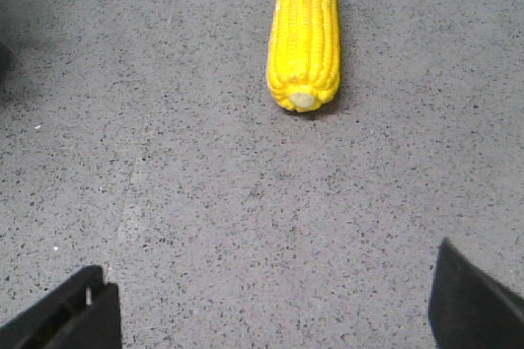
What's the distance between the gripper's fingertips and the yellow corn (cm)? ~23.4 centimetres.
